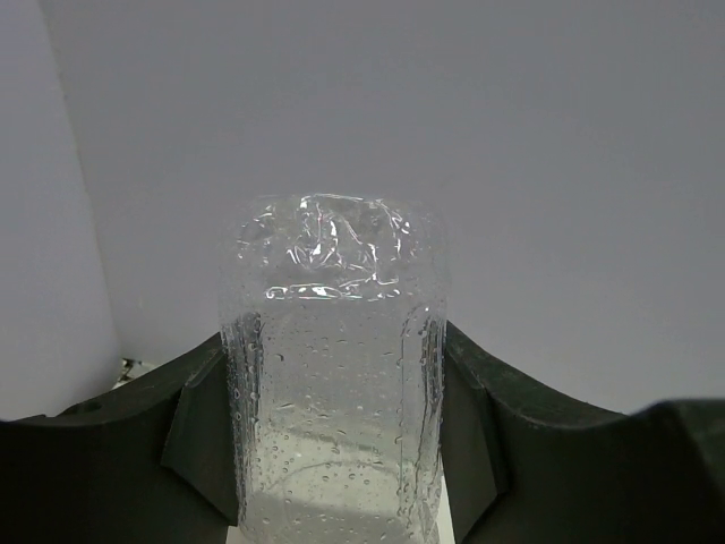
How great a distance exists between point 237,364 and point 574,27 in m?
0.295

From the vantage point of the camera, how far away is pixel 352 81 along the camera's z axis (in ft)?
1.065

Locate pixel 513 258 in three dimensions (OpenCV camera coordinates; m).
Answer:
(0.130, -0.017, 0.388)

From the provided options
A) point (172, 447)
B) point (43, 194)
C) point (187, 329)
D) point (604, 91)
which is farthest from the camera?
point (187, 329)

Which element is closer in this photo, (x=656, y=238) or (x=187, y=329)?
(x=656, y=238)

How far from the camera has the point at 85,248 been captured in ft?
1.510

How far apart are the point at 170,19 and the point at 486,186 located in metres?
0.270

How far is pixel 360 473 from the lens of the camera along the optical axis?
0.133m

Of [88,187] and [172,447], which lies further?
[88,187]

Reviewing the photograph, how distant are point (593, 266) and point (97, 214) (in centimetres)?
47.6

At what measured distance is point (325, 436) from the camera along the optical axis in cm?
13.1

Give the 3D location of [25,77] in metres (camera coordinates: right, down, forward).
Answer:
(-0.261, -0.154, 0.337)

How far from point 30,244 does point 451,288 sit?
381 mm

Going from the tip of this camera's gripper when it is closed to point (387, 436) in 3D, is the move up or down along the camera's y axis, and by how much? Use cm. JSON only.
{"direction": "down", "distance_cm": 3.2}

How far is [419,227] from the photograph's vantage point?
387mm

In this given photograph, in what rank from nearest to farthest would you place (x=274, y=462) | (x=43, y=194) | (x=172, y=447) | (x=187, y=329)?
(x=172, y=447) → (x=274, y=462) → (x=43, y=194) → (x=187, y=329)

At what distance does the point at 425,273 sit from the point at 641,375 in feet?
0.801

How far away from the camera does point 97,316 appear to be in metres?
0.520

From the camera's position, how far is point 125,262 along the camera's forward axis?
1.576ft

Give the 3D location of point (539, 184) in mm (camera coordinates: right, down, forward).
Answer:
(136, -73, 344)

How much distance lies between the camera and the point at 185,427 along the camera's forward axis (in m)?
0.081

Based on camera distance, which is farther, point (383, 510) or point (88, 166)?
point (88, 166)

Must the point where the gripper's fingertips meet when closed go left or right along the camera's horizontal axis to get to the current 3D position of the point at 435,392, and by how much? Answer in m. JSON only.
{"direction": "right", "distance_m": 0.027}

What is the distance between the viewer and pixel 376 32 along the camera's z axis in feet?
0.990

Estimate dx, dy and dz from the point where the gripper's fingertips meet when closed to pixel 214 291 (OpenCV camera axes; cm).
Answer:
(-15.8, -0.2, 33.1)

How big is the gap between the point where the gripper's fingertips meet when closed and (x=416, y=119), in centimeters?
23.3

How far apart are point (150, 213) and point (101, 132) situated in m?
0.083
